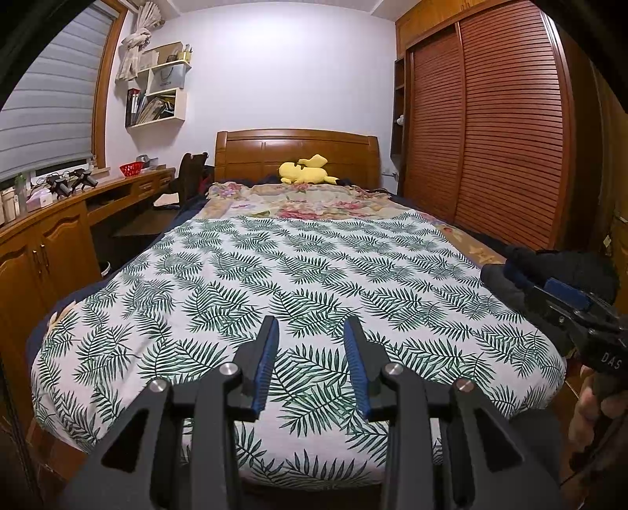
Query: Estimate the camera's range to the yellow plush toy seen at (304, 173). Tell me briefly.
Result: Depth: 181.7 centimetres.
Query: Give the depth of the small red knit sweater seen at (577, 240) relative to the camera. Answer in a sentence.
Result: The camera can't see the small red knit sweater from here.
Query: Point to a slatted wooden wardrobe.
Result: (491, 137)
